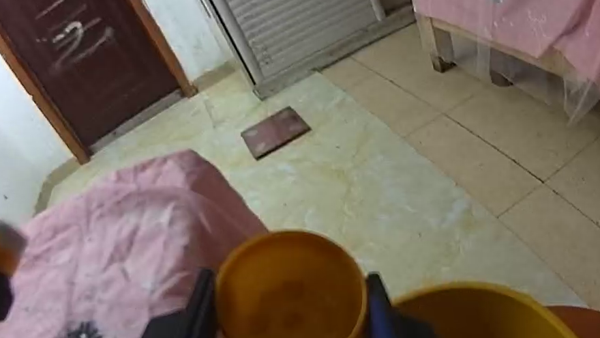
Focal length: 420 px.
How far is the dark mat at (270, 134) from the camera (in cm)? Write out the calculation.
True size ≈ 26.4 cm
Opposite edges: (248, 147), (300, 117)
Apparent size = √((300 - 248)² + (147 - 117)²) = 60 px
Distance from the camera = focal length × true size / apparent size = 420 × 26.4 / 60 = 184.8 cm
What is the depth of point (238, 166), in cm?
174.0
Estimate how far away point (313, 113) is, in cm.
181.3
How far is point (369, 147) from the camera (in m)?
1.487
